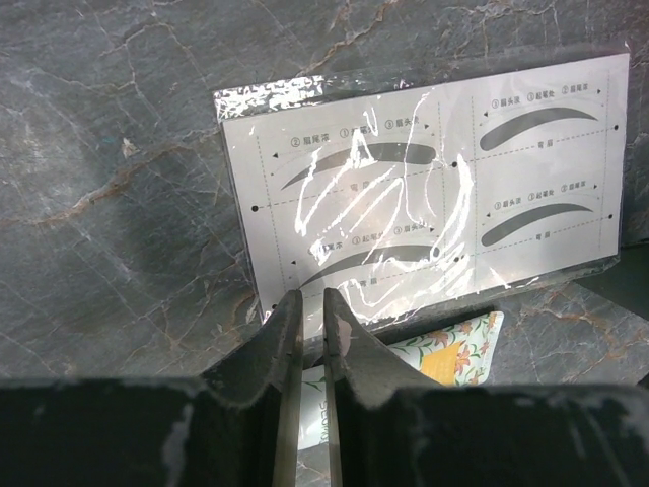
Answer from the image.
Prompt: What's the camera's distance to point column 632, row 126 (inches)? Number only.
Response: 7.3

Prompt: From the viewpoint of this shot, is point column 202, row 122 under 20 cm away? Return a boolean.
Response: True

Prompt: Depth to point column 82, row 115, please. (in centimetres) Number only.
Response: 11.0

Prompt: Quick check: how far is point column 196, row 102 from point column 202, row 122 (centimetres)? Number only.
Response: 0.5

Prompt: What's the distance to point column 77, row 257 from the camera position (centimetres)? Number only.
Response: 12.2

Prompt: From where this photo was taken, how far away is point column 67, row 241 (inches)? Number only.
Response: 4.7

